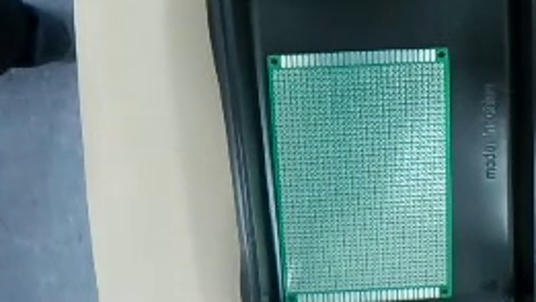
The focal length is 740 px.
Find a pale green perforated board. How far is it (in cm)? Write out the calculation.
Position in the image: (360, 120)
Opposite edges: (277, 181), (447, 174)
Span in pixels = √((447 − 277)² + (181 − 174)²) = 170 px
Real span ≈ 7.7 cm
Distance = focal length × real span ÷ span in pixels = 740 × 7.7 ÷ 170 = 33.5 cm
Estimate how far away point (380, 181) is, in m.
0.333
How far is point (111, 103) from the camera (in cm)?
32.2
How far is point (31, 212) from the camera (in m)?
1.230
